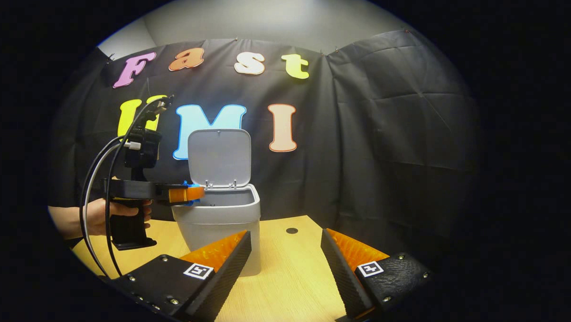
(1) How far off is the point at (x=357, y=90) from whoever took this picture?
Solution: 810 mm.
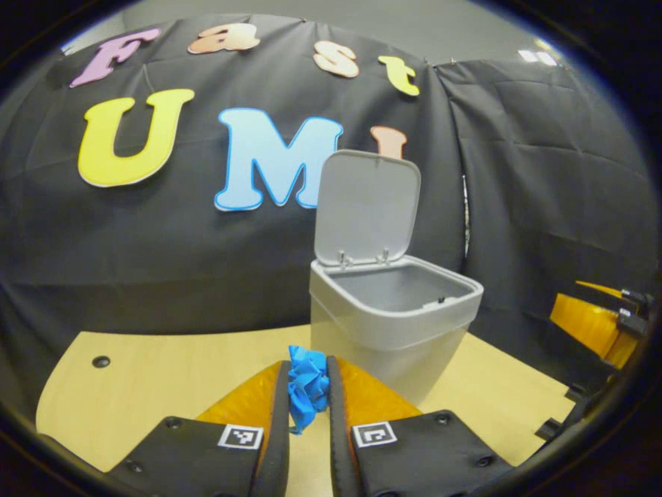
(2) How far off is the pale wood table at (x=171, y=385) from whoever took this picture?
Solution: 318 mm.
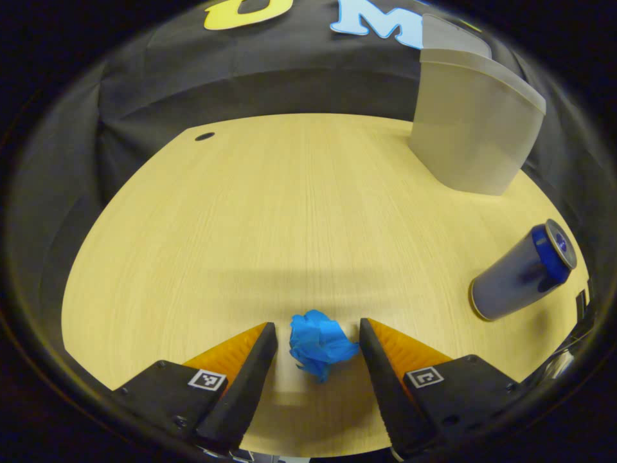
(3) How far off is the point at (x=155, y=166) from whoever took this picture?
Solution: 337 mm.
